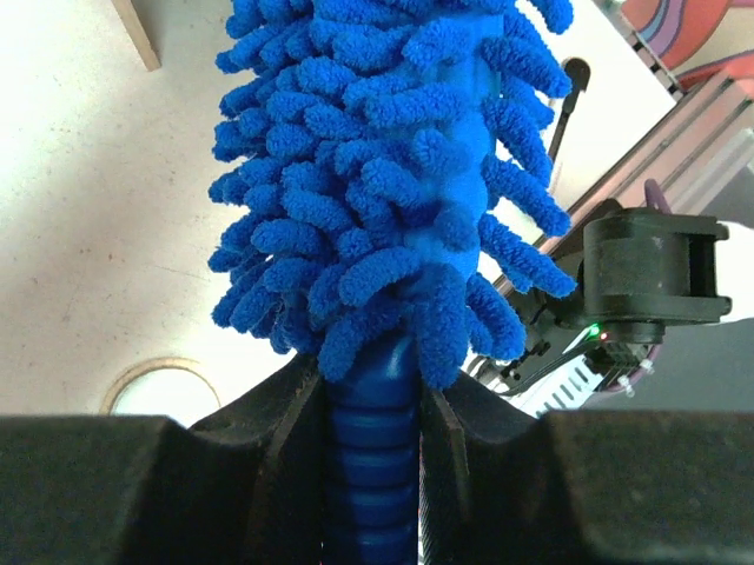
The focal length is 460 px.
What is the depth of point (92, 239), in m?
0.351
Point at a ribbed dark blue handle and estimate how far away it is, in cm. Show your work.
Position in the image: (372, 405)
Edge pixels: (326, 449), (417, 450)
Apparent span = √((417 − 326)² + (450 − 449)²) = 91 px
Real span ≈ 2.0 cm
Distance = focal length × real span ÷ apparent span = 460 × 2.0 ÷ 91 = 10.1 cm
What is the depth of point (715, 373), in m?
0.449
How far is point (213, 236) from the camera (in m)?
0.369
